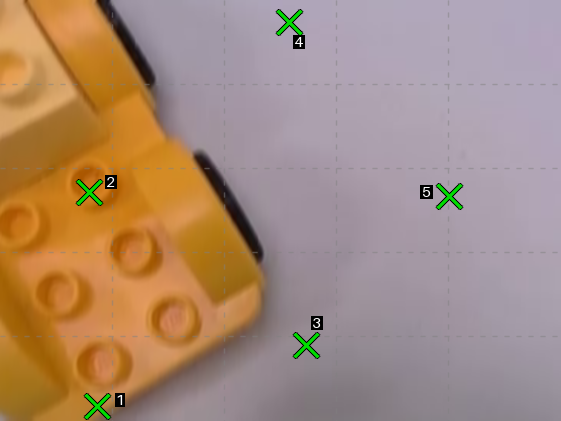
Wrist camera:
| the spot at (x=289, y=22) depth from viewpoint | 15.8 cm |
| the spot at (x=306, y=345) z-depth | 13.5 cm |
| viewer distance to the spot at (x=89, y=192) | 12.3 cm |
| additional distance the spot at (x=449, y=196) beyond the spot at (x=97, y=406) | 2.8 cm |
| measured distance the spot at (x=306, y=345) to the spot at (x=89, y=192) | 5.6 cm |
